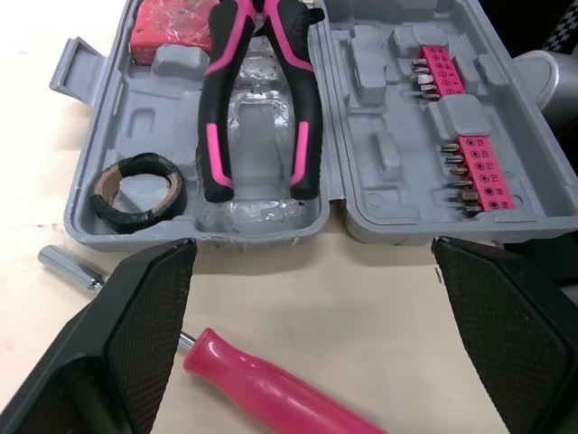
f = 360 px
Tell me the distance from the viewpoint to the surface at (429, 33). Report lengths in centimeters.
The distance between the lens and the surface at (429, 33) is 22.9cm.
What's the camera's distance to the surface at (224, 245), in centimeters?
Seen from the camera, the surface at (224, 245) lies at a depth of 15.9cm.
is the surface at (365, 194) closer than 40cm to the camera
yes
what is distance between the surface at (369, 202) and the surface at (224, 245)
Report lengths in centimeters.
In the real scene, the surface at (369, 202) and the surface at (224, 245) are separated by 7.3cm, point to point.
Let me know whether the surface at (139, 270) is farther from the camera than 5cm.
yes
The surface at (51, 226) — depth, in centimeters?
The distance from the camera to the surface at (51, 226) is 18.1cm.
